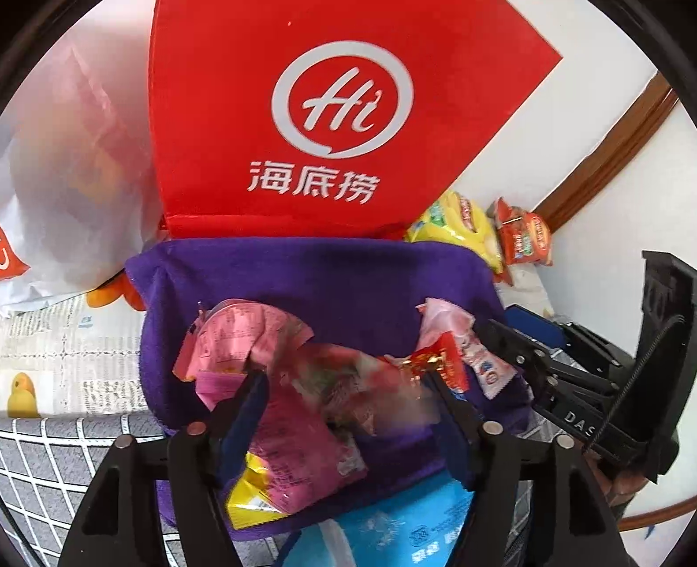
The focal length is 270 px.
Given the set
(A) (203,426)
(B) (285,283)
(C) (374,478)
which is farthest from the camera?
(B) (285,283)

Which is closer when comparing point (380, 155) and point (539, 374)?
point (539, 374)

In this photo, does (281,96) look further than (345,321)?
No

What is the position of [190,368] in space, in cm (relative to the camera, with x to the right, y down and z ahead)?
(-8.5, 4.4, 12.4)

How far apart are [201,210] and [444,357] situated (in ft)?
0.74

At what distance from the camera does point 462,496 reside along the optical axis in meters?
0.13

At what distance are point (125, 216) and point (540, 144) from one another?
556mm

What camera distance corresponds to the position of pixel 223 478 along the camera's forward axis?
0.06m

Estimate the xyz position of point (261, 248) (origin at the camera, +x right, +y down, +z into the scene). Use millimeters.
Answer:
(-70, -29, 209)

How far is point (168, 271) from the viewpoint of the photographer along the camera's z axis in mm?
167

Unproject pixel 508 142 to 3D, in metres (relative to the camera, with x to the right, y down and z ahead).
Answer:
(0.243, -0.220, 0.322)

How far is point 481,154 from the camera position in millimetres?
336

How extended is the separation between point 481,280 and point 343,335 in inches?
7.15

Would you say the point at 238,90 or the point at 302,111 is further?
the point at 302,111

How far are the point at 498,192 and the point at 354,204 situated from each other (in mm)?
361

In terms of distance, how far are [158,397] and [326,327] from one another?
5.64 inches

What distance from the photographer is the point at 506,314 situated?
0.20 metres

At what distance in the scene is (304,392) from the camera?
14.1 cm

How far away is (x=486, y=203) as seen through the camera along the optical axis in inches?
17.57

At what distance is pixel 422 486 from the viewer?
0.14m

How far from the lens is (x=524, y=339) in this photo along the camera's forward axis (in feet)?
0.46

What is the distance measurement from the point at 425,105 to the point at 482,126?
50mm

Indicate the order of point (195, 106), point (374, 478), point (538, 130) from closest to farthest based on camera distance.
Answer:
point (195, 106) < point (374, 478) < point (538, 130)
